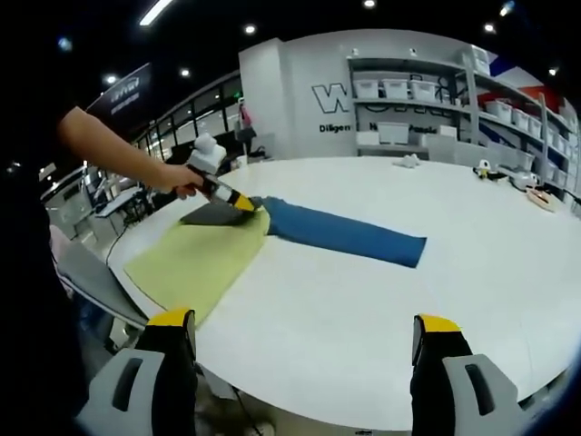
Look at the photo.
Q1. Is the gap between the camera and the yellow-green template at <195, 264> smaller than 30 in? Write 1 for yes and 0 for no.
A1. 1

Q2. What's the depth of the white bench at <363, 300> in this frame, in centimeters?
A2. 22.4 cm or so.

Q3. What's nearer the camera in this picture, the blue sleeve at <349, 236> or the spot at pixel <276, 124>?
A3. Going with the blue sleeve at <349, 236>.

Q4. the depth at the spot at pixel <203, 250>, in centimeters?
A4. Roughly 37.7 cm.

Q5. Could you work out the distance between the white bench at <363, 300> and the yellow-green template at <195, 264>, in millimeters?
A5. It comes to 308 mm.

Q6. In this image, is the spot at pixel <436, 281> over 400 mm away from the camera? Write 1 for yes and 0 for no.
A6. 0

